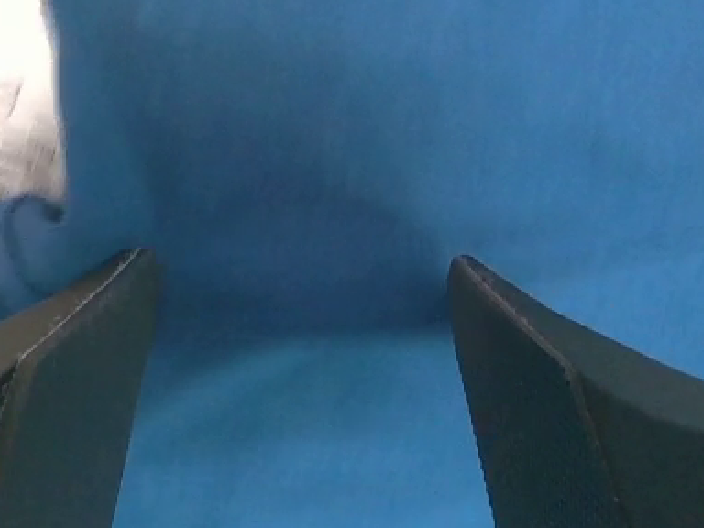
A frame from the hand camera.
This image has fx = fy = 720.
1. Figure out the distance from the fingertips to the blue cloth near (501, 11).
68 millimeters, roughly.
